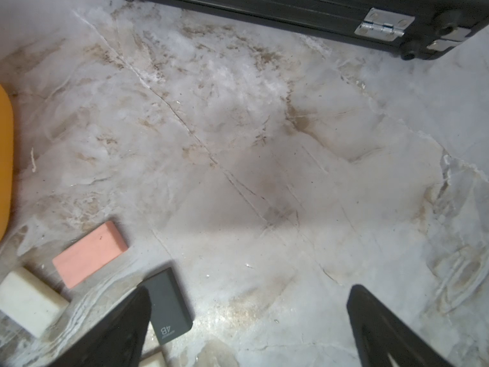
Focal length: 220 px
**Rotate this picture by 180°. Which side is the dark eraser at (170, 317) on relative to the pink eraser at (85, 257), left or right?**
Left

**If the gripper moved sideways into the pink eraser at (85, 257), which side of the gripper, left or right, would lead into the contact, as the camera sees it?**
Left

**Which side edge of the image, right or left, would the white eraser at (25, 299) reach if pushed sideways along the longest route out?**
Right

**If you extend the line from the dark eraser at (170, 317) through the white eraser at (25, 299) beyond the white eraser at (25, 299), does it keep heading left or right horizontally?**
Left

